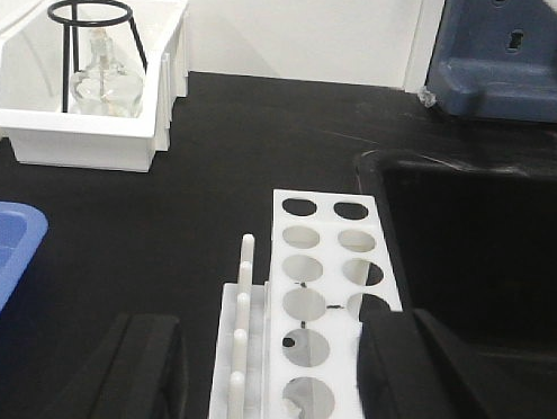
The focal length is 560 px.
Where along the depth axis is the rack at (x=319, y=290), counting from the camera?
29.8 cm

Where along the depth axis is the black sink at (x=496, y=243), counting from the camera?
65.3 cm

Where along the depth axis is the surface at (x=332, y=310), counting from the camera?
28.7 cm

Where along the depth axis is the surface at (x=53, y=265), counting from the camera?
43.6 cm

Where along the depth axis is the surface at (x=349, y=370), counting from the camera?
25.8 cm

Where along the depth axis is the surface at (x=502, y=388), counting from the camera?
8.5 cm

